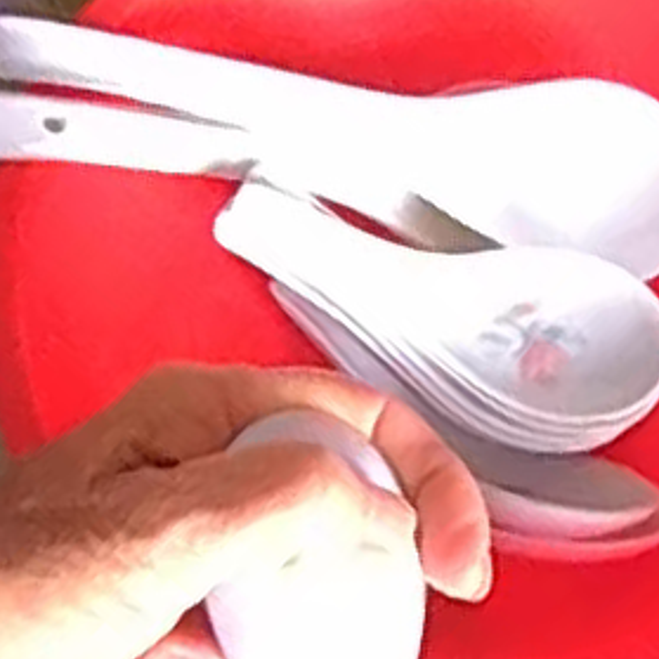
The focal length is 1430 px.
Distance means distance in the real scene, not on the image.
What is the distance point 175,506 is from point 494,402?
6.68 inches

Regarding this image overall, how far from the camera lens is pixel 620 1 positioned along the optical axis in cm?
42.1

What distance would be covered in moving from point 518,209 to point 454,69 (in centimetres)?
4.5

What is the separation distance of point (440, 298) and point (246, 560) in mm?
168

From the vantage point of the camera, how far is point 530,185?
424mm

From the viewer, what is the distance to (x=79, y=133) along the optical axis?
362 millimetres

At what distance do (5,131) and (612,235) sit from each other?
17.9 cm

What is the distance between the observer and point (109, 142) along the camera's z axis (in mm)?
366

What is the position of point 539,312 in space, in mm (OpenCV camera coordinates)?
(59, -4, 407)

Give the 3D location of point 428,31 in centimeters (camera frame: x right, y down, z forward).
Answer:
(2.9, -8.6, 42.0)

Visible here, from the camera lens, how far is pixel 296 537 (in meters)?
0.249

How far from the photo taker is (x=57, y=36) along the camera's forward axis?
0.380 meters

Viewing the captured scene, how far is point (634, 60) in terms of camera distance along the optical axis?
42.3cm

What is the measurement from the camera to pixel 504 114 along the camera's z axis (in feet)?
1.364

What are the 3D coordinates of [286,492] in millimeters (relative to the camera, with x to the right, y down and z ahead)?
(-7, 28, 245)

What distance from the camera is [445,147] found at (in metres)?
0.419

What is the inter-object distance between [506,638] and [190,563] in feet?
0.493
